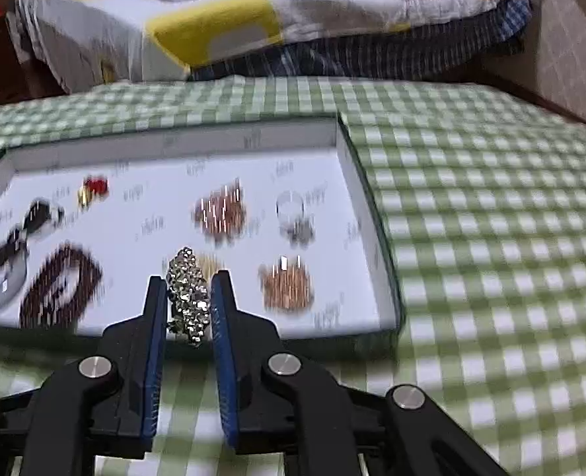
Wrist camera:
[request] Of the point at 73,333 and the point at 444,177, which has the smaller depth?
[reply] point at 73,333
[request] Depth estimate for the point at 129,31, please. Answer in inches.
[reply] 20.2
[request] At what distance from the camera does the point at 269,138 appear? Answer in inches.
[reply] 13.7
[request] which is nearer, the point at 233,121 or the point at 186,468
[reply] point at 186,468
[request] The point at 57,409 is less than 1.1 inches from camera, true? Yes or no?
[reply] no
